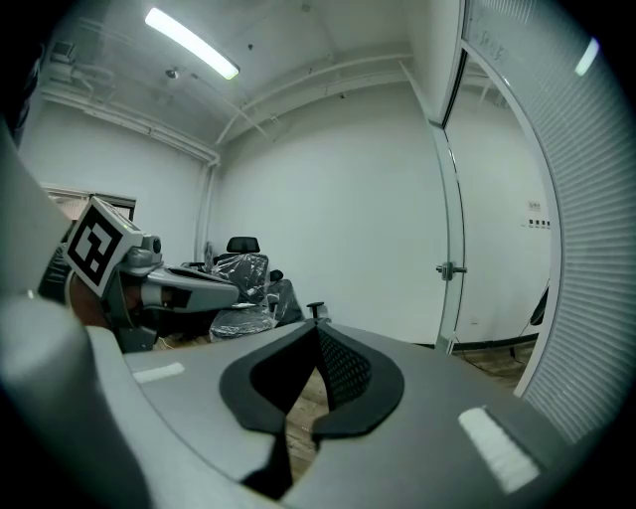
The 3D distance between point (201, 299) and point (212, 298) comes to 1 centimetre.
From the camera's viewpoint, the farther of point (201, 299) and point (224, 299) is point (224, 299).
Point (212, 298) sits 12 centimetres from the camera.
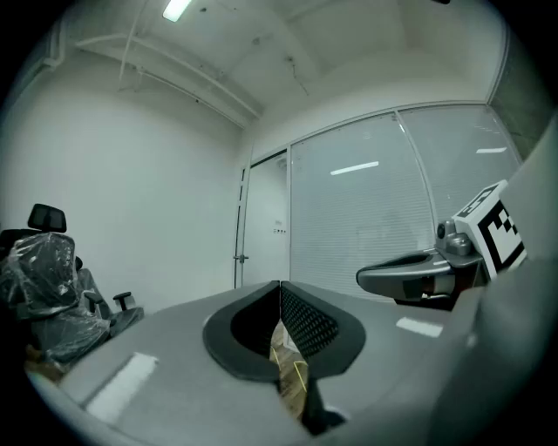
The 3D distance between point (222, 304) and point (294, 299) comes to 5 centimetres.
From the camera's viewpoint, the farther of point (307, 307) and point (392, 265) is point (392, 265).
Point (222, 304) sits 7 centimetres from the camera.
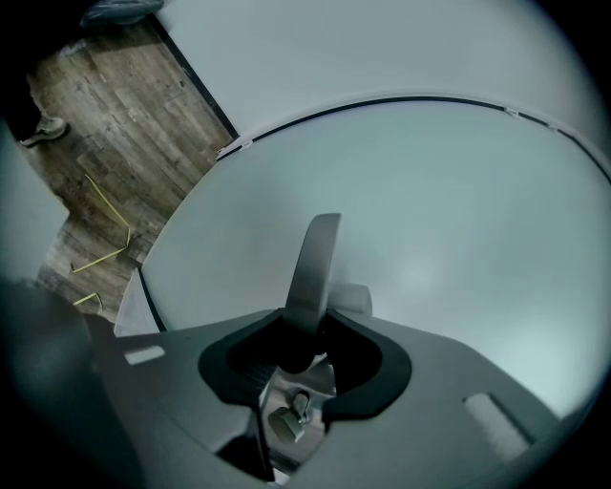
The 3D distance between point (238, 136) and point (208, 155) comes to 25 centimetres.
From the camera's viewpoint, the farther of point (313, 328) and point (238, 136) is point (238, 136).
Point (193, 159) sits 65 centimetres from the camera.
